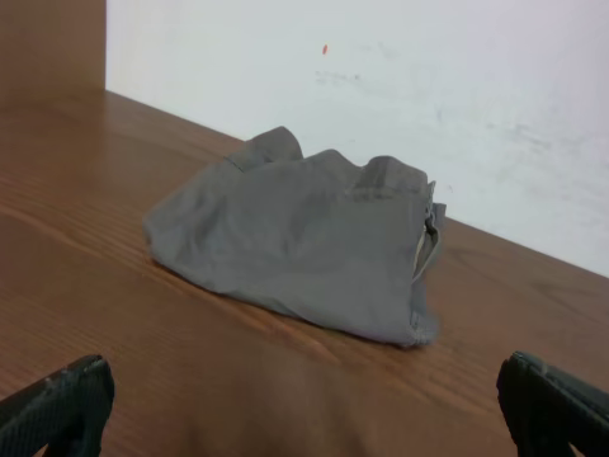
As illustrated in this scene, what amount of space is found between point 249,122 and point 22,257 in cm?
38.9

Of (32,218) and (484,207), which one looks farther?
(484,207)

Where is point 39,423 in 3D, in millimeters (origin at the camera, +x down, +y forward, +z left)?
(33, 70, 45)

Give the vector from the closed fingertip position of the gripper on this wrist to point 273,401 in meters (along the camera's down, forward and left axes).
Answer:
(0.085, 0.186, 0.021)

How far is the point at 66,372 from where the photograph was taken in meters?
0.080

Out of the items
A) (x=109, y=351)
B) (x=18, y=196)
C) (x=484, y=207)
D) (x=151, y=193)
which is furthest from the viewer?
(x=484, y=207)

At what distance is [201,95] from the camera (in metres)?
0.650

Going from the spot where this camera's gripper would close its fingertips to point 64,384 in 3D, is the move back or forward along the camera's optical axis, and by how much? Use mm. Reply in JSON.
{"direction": "back", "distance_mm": 18}

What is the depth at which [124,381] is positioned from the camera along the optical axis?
26.6cm

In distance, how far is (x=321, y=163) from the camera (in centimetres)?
50.3

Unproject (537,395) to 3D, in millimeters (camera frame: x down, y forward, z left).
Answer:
(33, 80, -46)

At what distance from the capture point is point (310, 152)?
63.4 cm

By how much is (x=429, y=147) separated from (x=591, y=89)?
19.9 centimetres

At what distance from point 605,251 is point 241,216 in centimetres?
50.5

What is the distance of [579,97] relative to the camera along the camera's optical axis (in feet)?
1.623

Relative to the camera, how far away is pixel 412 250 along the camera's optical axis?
37.8 cm

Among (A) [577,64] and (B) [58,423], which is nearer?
(B) [58,423]

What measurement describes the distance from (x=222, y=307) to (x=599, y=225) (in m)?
0.513

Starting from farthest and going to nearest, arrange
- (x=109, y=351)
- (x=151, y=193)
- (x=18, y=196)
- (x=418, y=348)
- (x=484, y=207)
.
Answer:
(x=484, y=207)
(x=151, y=193)
(x=18, y=196)
(x=418, y=348)
(x=109, y=351)

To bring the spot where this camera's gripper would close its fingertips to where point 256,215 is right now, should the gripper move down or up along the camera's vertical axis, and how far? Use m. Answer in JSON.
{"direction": "up", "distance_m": 0.047}

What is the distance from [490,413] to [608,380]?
0.160 metres

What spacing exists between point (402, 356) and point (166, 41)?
565mm

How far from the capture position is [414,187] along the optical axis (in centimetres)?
43.1

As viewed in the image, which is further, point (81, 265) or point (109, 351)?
point (81, 265)

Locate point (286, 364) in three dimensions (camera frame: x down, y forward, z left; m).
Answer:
(0.103, 0.310, 0.014)

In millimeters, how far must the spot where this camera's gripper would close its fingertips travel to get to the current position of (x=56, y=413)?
50

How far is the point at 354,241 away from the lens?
0.370 metres
